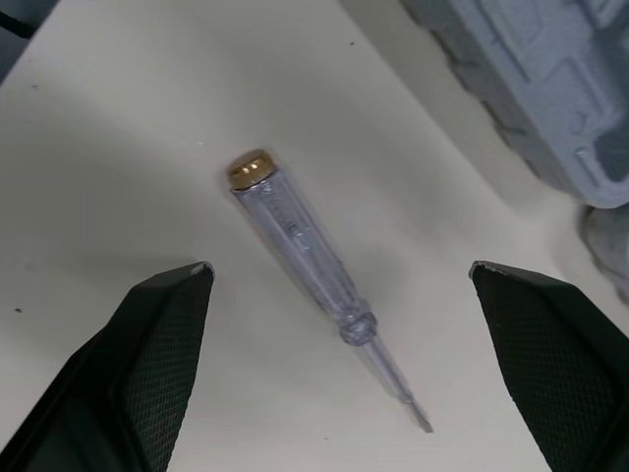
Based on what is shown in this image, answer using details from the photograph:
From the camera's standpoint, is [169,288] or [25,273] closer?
[169,288]

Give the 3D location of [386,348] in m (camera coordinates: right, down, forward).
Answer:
(0.024, 0.037, 0.129)

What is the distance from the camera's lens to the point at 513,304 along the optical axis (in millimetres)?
81

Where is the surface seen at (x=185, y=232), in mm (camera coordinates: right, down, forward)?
(-35, -1, 103)

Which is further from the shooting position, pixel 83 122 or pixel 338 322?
pixel 338 322

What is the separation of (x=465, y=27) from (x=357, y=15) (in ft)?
0.086

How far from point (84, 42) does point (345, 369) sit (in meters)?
0.116

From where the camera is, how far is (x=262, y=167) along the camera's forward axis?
10.1 centimetres

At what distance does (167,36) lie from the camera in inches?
3.46

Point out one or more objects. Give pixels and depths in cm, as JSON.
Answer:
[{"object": "screwdriver", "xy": [296, 246], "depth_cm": 11.1}]

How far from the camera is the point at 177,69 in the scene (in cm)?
9.1

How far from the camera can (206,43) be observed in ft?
0.296

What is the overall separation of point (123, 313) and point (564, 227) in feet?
0.452

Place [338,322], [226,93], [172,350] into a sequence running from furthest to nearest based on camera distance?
[338,322]
[226,93]
[172,350]

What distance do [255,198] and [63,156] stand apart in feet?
0.153

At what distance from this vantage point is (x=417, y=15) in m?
0.093

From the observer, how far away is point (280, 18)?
9.2 cm

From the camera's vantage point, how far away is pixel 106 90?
8.9cm
